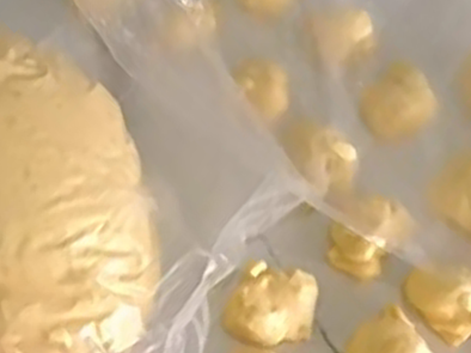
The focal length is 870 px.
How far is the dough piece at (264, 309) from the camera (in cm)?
43.9
